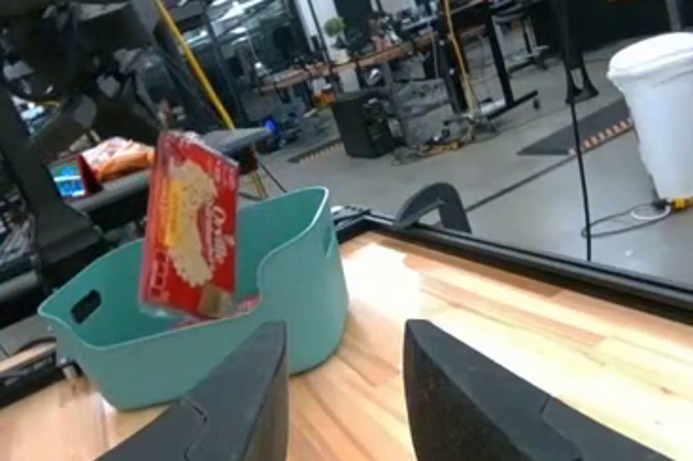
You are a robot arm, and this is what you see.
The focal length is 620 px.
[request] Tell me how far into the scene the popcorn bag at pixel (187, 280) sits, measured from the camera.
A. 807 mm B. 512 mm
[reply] B.
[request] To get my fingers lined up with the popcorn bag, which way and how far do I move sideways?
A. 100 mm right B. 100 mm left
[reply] B.
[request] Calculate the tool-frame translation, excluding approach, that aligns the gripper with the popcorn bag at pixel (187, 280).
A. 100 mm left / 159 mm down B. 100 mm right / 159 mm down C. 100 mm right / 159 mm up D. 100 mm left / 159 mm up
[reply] A.
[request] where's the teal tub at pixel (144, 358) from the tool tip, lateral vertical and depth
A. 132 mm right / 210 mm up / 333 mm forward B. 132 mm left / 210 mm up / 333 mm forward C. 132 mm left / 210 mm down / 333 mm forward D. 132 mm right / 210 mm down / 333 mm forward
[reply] C.
